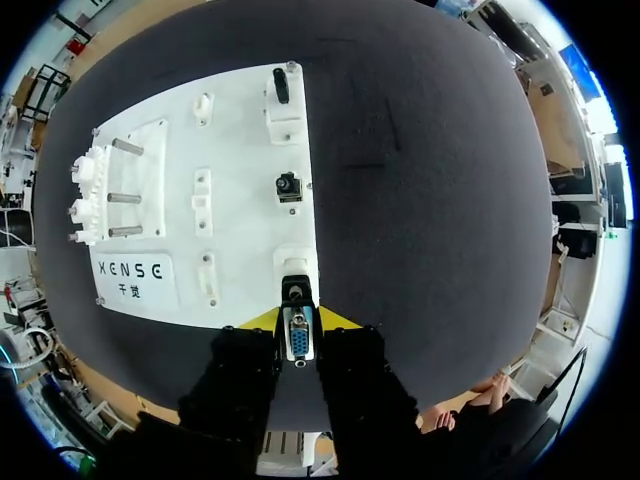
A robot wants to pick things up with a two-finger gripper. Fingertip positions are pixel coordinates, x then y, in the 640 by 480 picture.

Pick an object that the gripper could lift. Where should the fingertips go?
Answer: [[265, 193], [315, 187]]

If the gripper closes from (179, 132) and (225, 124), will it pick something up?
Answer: No

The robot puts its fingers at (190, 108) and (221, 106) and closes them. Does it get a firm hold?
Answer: Yes

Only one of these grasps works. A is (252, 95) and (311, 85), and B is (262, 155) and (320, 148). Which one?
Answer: A

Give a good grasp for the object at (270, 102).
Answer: [[256, 100], [308, 101]]

